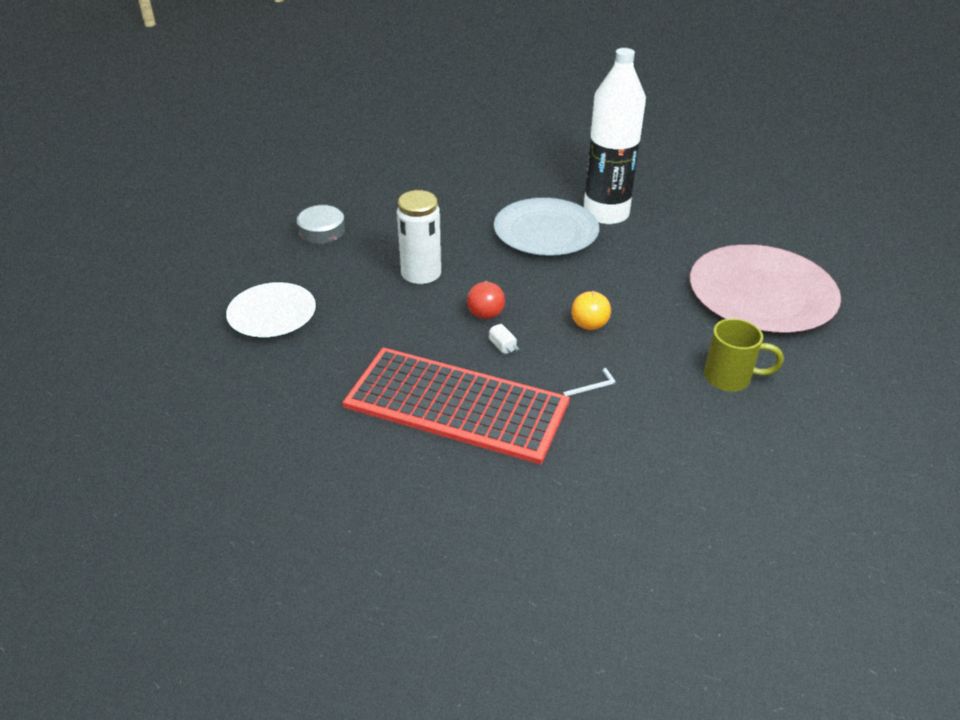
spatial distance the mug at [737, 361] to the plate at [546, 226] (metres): 0.51
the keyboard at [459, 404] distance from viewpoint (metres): 1.22
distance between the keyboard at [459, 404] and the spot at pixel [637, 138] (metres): 0.63
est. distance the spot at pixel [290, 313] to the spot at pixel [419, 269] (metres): 0.23
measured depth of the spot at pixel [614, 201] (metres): 1.58
